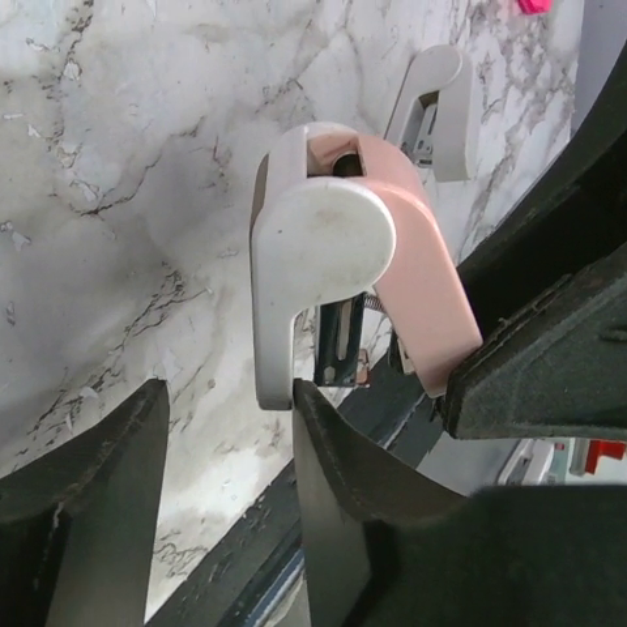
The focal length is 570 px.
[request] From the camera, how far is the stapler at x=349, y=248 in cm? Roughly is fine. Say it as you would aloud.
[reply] ten centimetres
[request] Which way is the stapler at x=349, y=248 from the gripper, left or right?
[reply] right
